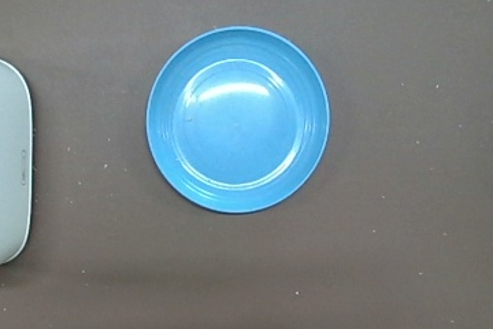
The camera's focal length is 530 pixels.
<question>Planning a pinch grasp on the blue plate located at (238, 100): how wide is it? Report lengths in centimetres.</question>
<answer>My estimate is 19.8 centimeters.</answer>
<question>Work out how far the blue plate located at (238, 100) is from the camera's viewpoint. Report lengths in centimetres.</question>
<answer>59.0 centimeters, roughly.</answer>
